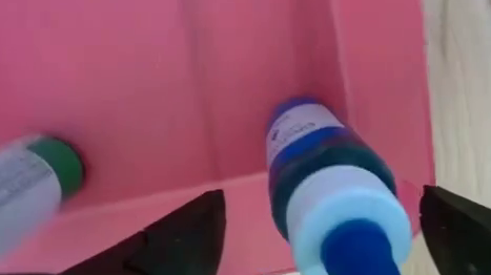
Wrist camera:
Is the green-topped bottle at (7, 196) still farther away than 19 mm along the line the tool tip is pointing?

No

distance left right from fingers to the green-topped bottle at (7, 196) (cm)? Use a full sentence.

The left/right displacement of the green-topped bottle at (7, 196) relative to the tool tip is 11.0 cm to the left.

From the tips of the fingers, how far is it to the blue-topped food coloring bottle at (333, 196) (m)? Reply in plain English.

Straight-line range from the fingertips to the blue-topped food coloring bottle at (333, 196): 0.033 m.

